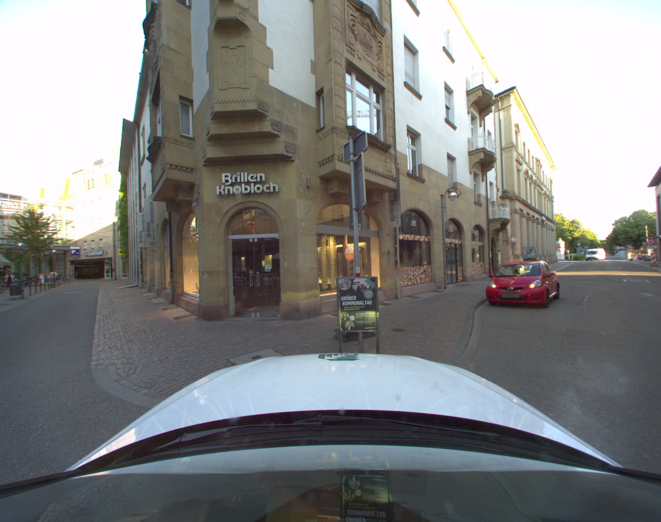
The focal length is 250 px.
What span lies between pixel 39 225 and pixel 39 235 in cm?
115

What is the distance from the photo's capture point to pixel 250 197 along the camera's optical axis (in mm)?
6685

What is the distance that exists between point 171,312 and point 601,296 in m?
15.1

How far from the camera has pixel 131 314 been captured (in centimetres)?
812

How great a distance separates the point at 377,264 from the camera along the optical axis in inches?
375

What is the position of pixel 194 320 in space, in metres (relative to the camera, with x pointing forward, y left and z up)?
(6.78, 3.87, -1.66)

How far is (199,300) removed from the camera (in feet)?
25.5

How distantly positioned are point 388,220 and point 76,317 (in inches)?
439

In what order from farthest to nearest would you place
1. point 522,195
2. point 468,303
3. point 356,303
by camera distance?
point 522,195 > point 468,303 > point 356,303

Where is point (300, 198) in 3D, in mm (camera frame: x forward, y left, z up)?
(6749, 941, 1632)

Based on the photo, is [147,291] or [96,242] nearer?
[147,291]

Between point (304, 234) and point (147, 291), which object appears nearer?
point (304, 234)

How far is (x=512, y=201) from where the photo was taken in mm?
24349

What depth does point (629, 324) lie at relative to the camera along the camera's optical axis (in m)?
5.28

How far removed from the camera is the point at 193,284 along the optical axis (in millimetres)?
9903

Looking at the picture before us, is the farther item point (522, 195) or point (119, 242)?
point (119, 242)

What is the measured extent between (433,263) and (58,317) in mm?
14758

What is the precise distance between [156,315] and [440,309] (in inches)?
344

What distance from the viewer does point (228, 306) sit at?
6848 millimetres

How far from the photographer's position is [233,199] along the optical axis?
668 cm

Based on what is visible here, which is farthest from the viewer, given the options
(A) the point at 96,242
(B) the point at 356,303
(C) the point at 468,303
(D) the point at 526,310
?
(A) the point at 96,242

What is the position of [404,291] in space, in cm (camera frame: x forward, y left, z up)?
(1007, -283, -131)

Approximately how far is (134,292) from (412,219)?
17.3 m
